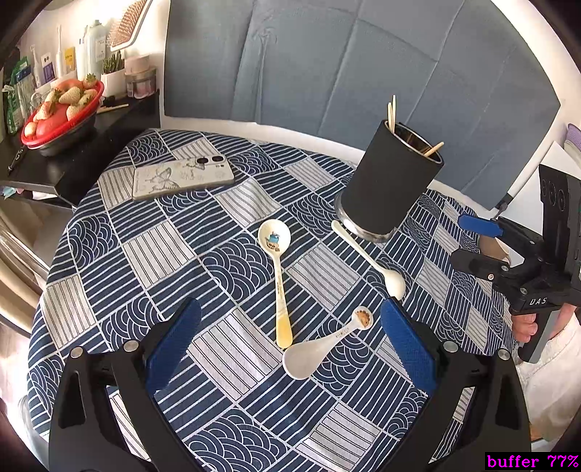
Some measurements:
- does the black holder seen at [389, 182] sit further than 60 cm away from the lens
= nope
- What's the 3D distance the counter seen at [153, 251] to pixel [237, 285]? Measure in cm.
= 11
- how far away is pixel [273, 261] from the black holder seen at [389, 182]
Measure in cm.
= 18
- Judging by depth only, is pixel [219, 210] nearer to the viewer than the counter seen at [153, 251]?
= nope
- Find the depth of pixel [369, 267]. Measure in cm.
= 31
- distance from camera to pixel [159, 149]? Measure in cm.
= 35
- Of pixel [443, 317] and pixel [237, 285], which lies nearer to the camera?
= pixel [237, 285]
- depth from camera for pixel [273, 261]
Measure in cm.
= 26
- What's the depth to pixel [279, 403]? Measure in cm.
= 17
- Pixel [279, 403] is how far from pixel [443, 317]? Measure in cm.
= 28
